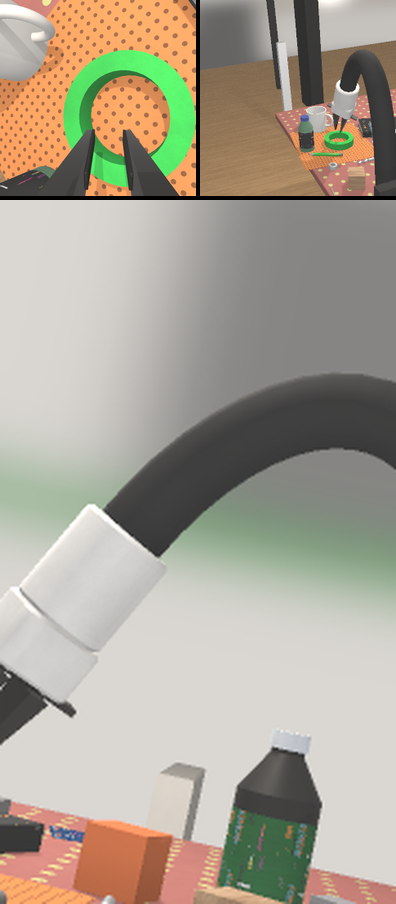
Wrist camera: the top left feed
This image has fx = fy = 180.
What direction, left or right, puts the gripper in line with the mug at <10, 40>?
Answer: left
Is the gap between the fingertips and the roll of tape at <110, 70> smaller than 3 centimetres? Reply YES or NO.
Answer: NO
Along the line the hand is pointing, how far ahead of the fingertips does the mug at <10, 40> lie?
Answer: around 6.9 centimetres
